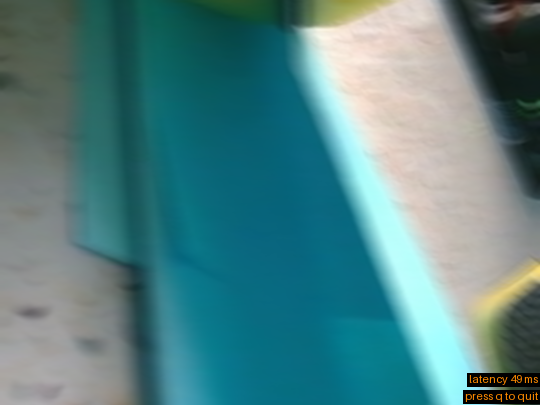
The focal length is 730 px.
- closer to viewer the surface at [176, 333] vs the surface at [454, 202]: The surface at [176, 333].
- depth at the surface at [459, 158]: 0.26m.
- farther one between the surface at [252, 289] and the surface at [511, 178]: The surface at [511, 178].
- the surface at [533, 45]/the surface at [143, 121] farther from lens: The surface at [533, 45].
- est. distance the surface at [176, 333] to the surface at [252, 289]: 0.01m.
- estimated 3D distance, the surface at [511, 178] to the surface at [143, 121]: 0.37m.
